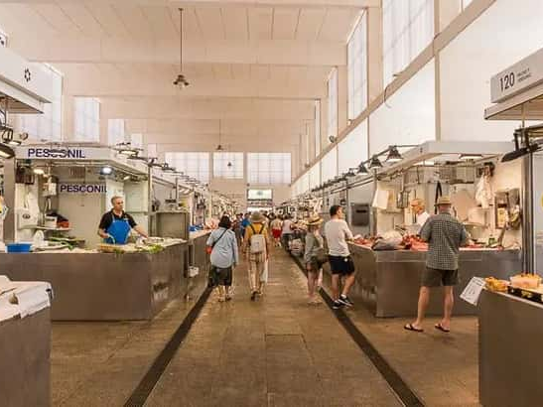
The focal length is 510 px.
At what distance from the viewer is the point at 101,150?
8.23 metres

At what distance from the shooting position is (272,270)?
570 inches

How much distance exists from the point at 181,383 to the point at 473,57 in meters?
6.20

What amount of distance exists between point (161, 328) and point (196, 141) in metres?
24.2

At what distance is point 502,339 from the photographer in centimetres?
363

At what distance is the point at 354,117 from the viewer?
16069mm

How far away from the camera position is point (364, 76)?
1419 centimetres

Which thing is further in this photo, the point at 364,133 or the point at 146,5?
the point at 364,133

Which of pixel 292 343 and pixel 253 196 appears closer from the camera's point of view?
pixel 292 343

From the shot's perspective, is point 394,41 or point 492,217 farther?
point 394,41

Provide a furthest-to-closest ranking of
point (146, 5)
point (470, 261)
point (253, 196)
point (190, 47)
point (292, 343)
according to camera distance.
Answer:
point (253, 196)
point (190, 47)
point (146, 5)
point (470, 261)
point (292, 343)

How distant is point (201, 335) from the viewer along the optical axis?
6.59 m

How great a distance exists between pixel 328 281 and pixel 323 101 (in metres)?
10.0

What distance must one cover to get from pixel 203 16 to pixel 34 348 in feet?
34.6

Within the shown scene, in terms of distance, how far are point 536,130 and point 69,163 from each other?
23.9 ft

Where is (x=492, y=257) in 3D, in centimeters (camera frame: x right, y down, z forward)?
(327, 80, 750)

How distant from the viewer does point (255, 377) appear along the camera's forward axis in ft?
16.0

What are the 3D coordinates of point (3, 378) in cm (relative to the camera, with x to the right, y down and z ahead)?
(-151, 99, 295)

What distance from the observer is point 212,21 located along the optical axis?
12.7 m

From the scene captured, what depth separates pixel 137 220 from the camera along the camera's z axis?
12.0 m

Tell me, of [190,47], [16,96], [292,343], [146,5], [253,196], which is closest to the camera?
[16,96]

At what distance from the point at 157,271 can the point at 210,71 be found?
1060cm

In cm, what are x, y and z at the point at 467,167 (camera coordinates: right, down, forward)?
(354, -66, 919)
